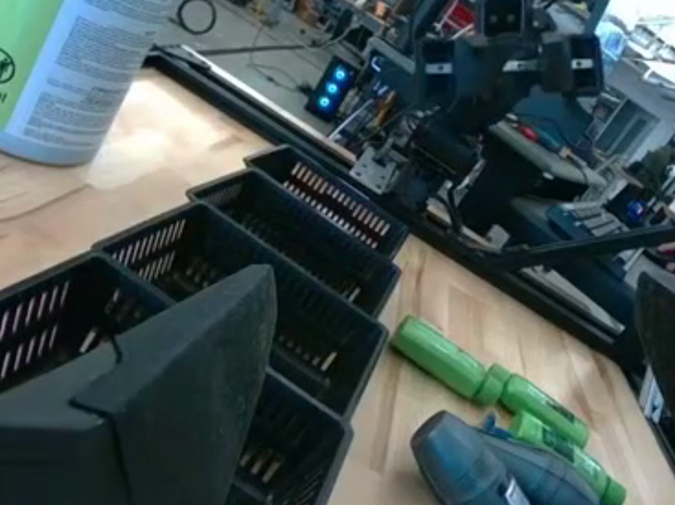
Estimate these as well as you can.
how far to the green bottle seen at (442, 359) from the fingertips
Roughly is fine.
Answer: approx 41cm
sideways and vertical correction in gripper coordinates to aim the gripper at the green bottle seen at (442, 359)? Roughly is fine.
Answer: right: 2cm; down: 25cm
